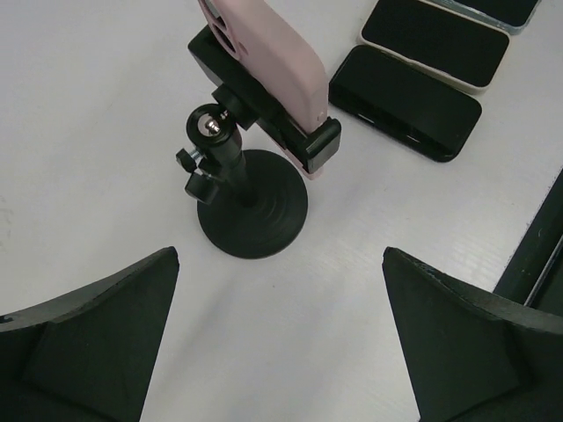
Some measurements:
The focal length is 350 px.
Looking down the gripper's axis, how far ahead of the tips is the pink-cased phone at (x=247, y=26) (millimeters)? 59
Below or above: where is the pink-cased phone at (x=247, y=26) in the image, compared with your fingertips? above
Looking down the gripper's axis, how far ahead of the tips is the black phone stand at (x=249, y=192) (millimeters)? 133
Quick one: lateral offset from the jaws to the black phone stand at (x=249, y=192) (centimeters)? 3.0 left
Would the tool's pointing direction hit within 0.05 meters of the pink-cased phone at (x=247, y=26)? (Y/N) N
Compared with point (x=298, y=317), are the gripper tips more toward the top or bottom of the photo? top
